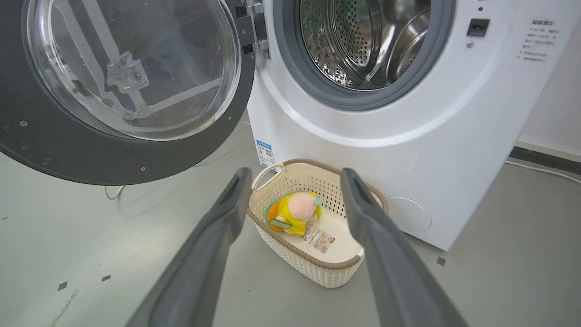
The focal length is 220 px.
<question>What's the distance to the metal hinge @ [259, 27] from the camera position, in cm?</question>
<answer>50.6 cm</answer>
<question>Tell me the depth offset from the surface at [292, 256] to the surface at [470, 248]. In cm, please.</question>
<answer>7.1 cm</answer>
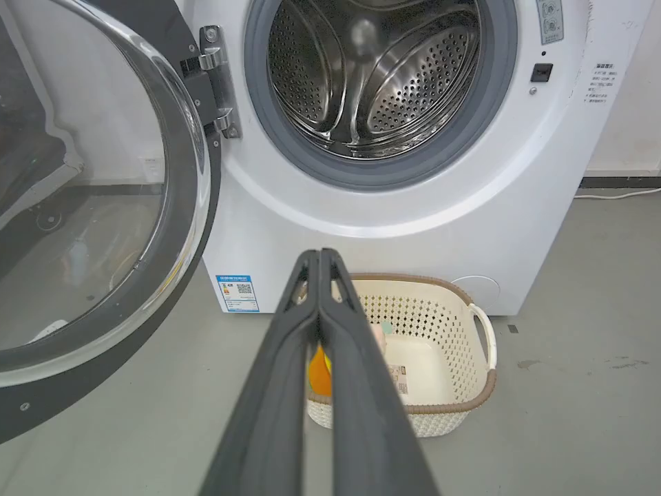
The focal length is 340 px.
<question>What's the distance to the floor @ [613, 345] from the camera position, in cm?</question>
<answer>64.5 cm</answer>
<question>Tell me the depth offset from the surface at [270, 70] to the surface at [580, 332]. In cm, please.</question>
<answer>23.4 cm</answer>
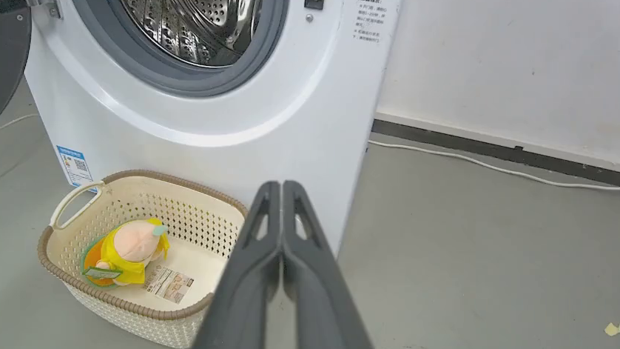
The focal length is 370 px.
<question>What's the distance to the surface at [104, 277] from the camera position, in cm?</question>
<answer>54.3 cm</answer>
